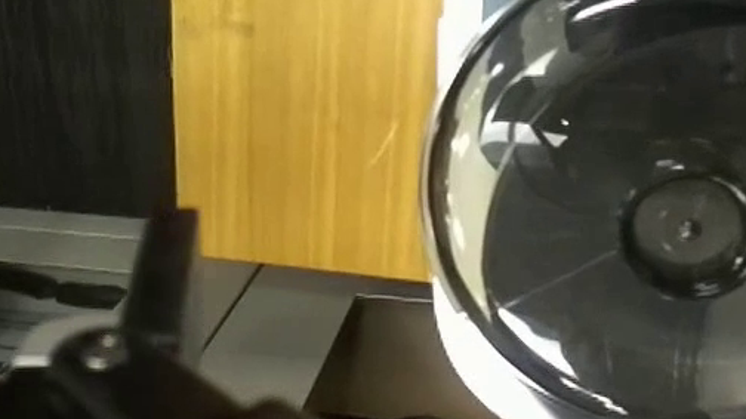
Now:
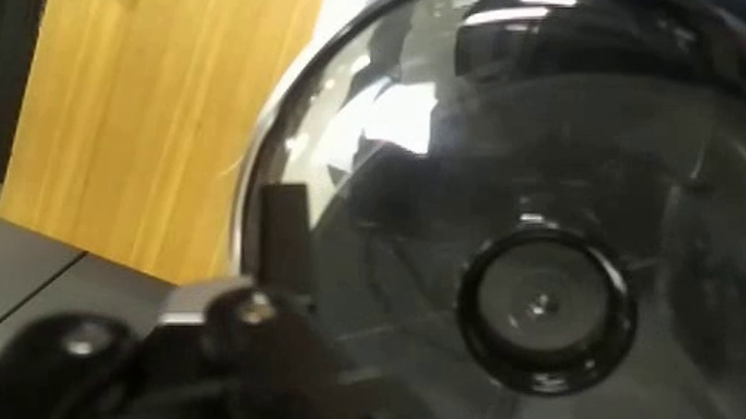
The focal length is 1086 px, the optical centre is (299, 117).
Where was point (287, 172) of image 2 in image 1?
[459, 167]
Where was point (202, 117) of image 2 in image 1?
[338, 116]
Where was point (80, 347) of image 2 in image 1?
on the gripper
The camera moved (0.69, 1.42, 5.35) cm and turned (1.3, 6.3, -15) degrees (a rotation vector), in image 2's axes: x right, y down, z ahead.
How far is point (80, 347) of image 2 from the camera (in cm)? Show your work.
Same point in image 1: it moves with the camera, so can't triangulate
Estimated depth: about 11.3 cm
